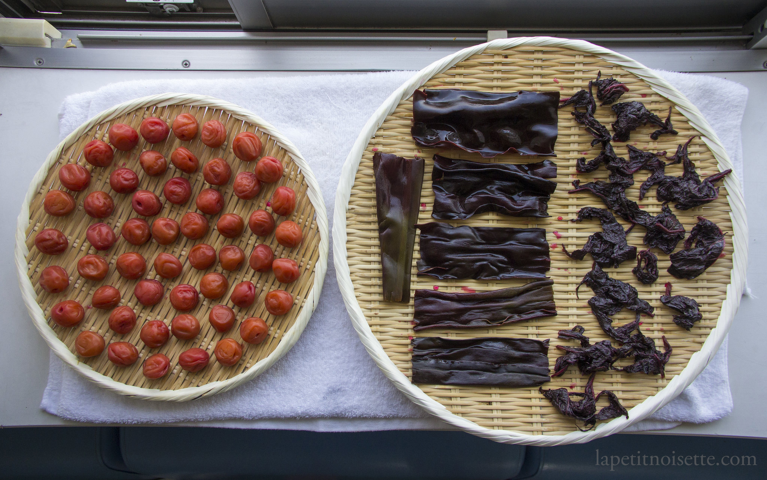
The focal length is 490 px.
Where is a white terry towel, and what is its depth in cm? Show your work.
Pixel: (331, 335)
Edges: (52, 357), (739, 163)
Apparent size = sqrt((739 - 52)**2 + (357 - 163)**2) = 714 px
Actual size ~ 82.8 cm
Depth = focal length * actual size / apparent size = 490 * 82.8 / 714 = 56.8 cm
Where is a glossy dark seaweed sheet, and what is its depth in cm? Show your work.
Pixel: (485, 121)
Edges: (413, 116), (556, 124)
Apparent size = sqrt((556 - 413)**2 + (124 - 116)**2) = 143 px
Actual size ~ 15.1 cm
Depth = focal length * actual size / apparent size = 490 * 15.1 / 143 = 51.7 cm
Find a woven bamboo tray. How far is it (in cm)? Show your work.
Pixel: (560, 230)
Edges: (443, 58), (636, 420)
Apparent size = sqrt((636 - 443)**2 + (420 - 58)**2) = 410 px
Actual size ~ 43.4 cm
Depth = focal length * actual size / apparent size = 490 * 43.4 / 410 = 51.9 cm
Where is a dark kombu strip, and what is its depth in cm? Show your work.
Pixel: (397, 219)
Edges: (397, 156), (397, 300)
Apparent size = 300 - 156 = 144 px
Actual size ~ 15.1 cm
Depth = focal length * actual size / apparent size = 490 * 15.1 / 144 = 51.4 cm
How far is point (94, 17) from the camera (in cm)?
64.7
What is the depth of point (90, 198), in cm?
53.4
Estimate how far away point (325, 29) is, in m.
0.62
